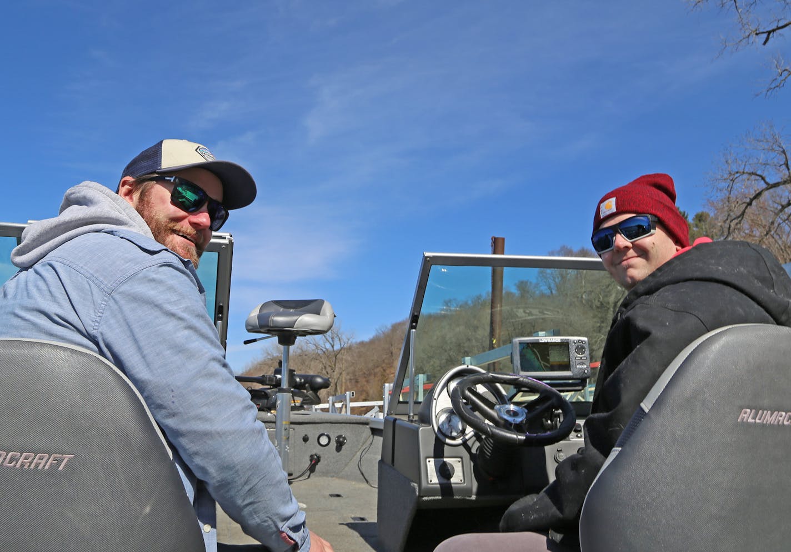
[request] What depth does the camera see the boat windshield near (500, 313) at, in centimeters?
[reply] 322.9 centimeters from the camera.
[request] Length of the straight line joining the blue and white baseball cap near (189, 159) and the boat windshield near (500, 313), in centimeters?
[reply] Approximately 143.1 centimeters.
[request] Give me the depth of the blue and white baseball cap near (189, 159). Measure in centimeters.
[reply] It's about 201.8 centimeters away.
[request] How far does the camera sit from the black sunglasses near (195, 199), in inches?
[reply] 80.3 inches.
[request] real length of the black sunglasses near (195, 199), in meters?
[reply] Estimated 0.159 meters.
